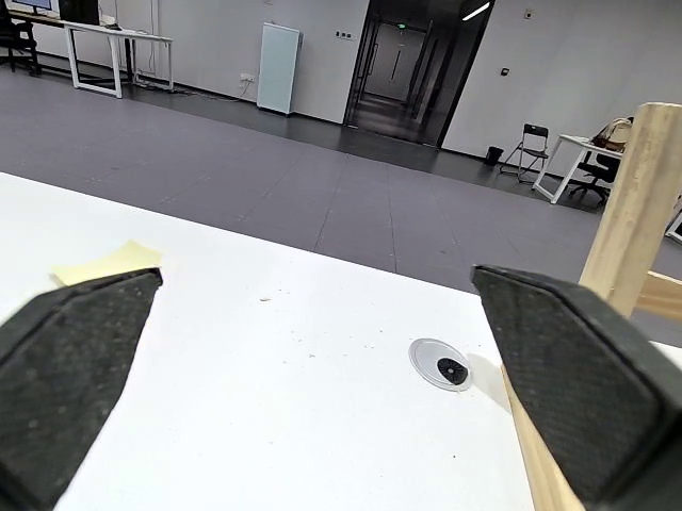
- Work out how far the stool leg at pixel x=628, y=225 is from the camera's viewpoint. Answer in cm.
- Depth: 20.1 centimetres.
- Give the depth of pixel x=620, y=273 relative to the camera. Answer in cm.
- Depth: 20.8 centimetres.
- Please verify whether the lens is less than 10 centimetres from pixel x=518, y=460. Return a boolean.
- False
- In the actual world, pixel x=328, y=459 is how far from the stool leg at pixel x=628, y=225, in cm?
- Looks like 25.0 centimetres.
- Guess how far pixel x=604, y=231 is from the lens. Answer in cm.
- 22.2 centimetres from the camera.
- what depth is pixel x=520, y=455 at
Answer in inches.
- Pixel x=520, y=455 sits about 10.3 inches away.
